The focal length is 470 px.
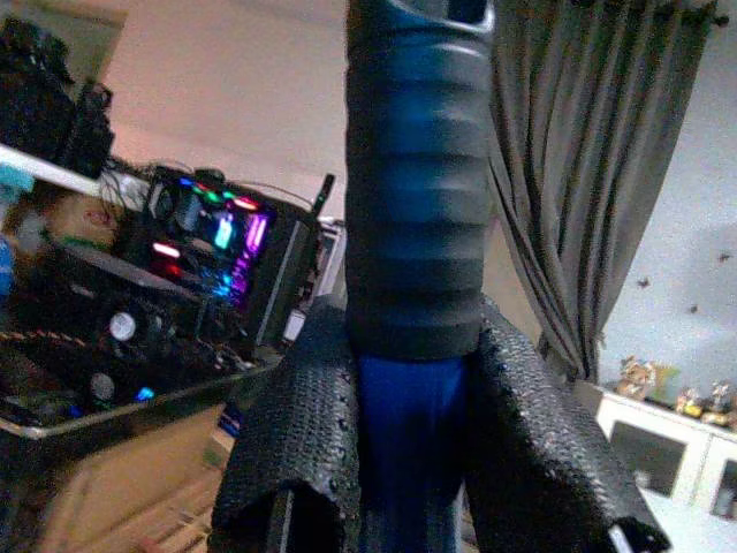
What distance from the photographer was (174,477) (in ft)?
3.158

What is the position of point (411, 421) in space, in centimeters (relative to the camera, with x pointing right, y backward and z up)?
(0.6, -7.0, -2.2)

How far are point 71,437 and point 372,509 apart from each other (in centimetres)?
72.0

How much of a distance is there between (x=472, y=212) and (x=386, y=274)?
0.59 inches

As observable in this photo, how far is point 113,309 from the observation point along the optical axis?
0.888 metres

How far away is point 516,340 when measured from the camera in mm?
74

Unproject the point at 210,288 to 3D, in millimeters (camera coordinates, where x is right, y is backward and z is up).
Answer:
(-426, -1249, -46)

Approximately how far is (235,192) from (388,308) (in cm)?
117.5

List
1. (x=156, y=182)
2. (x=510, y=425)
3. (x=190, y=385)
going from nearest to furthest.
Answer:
(x=510, y=425)
(x=190, y=385)
(x=156, y=182)

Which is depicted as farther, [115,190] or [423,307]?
[115,190]

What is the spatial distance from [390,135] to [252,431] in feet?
0.144

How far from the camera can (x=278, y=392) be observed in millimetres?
64

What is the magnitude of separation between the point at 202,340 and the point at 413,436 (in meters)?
1.128

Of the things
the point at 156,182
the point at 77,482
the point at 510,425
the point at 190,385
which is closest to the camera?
the point at 510,425

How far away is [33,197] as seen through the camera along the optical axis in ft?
3.801

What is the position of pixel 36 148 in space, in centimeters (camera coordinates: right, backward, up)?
(-76.5, -106.7, 28.4)

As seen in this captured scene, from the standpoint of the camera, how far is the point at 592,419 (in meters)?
0.062

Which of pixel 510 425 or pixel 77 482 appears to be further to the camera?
pixel 77 482

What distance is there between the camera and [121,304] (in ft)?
2.904

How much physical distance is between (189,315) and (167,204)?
0.332m

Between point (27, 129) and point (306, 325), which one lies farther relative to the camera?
point (27, 129)

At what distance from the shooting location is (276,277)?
111.5 centimetres

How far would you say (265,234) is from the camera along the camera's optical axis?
48.97 inches
